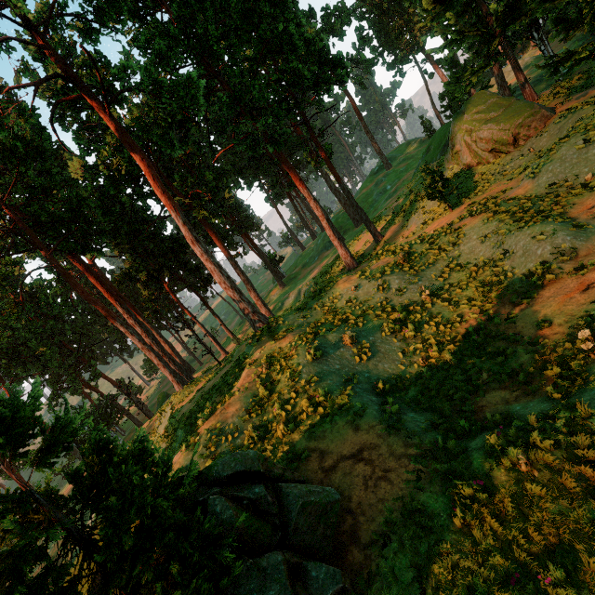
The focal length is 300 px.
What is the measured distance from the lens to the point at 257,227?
60531mm

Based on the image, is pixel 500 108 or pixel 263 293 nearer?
pixel 500 108

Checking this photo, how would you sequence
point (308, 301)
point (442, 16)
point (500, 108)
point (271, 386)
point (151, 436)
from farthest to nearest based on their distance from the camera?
point (151, 436) → point (442, 16) → point (500, 108) → point (308, 301) → point (271, 386)

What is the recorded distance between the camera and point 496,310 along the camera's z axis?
36.4ft

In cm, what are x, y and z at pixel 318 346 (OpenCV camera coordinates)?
(89, 209, 1272)

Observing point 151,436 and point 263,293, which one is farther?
point 263,293

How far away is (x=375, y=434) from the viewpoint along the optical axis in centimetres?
837

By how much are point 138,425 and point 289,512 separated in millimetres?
60183

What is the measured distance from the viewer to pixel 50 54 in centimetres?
1315

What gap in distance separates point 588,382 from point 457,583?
16.8ft

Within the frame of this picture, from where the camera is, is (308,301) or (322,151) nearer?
(308,301)

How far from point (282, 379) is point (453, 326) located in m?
7.14

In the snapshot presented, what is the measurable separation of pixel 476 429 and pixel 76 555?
7880mm

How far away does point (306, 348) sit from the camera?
501 inches

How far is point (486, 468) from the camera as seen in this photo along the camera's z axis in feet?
19.3

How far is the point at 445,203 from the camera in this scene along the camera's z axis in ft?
61.0

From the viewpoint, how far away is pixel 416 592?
5109 millimetres

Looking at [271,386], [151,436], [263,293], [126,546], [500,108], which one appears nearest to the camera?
[126,546]

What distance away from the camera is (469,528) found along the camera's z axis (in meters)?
5.43

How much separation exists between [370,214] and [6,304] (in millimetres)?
40999

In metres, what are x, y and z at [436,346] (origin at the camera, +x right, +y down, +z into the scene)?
(5.18, 1.82, 11.09)

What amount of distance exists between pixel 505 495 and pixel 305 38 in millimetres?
27341

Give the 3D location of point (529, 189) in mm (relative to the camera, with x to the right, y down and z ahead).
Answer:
(11117, -5191, 14258)
